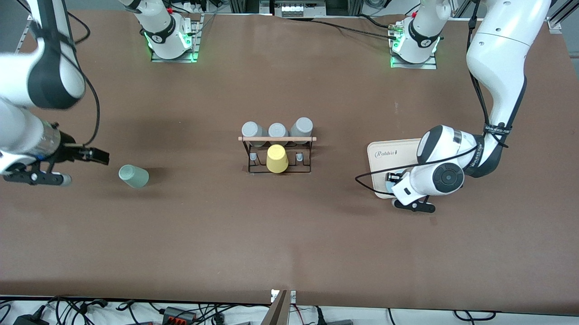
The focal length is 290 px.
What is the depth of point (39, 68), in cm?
51.4
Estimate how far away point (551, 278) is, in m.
0.99
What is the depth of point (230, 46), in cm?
129.4
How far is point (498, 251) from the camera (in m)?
1.01
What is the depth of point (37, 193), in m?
1.08
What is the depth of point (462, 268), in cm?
99.5
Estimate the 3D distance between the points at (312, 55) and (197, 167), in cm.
67.2
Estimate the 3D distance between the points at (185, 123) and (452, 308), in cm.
115.4
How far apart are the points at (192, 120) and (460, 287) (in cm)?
113.7
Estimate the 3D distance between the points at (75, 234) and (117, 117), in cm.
46.2
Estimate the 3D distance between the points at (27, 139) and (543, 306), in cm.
148.0
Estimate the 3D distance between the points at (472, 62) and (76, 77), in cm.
82.1
